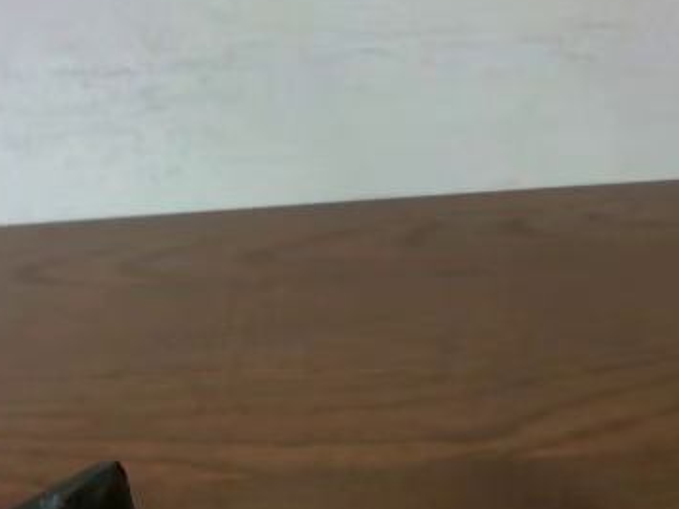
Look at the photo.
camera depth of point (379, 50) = 55 centimeters
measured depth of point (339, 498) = 30 centimeters
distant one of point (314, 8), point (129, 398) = point (314, 8)
